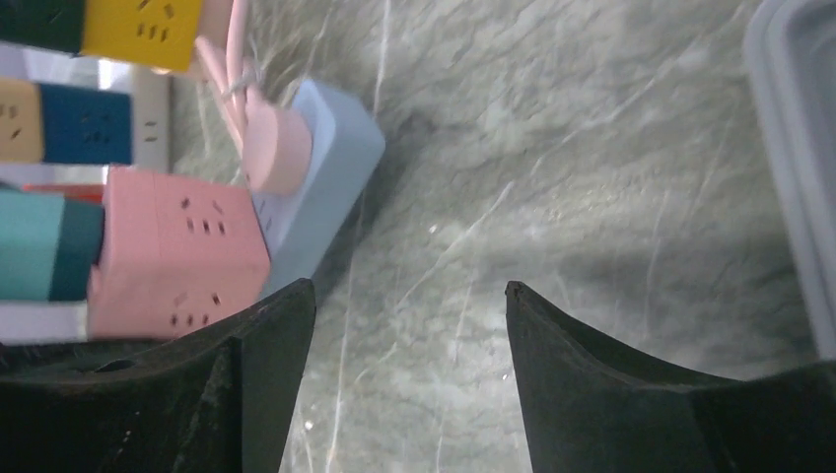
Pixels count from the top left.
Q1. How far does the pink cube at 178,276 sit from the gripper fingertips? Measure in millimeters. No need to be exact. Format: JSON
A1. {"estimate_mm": 96}

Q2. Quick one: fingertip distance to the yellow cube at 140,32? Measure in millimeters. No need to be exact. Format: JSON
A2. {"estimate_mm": 231}

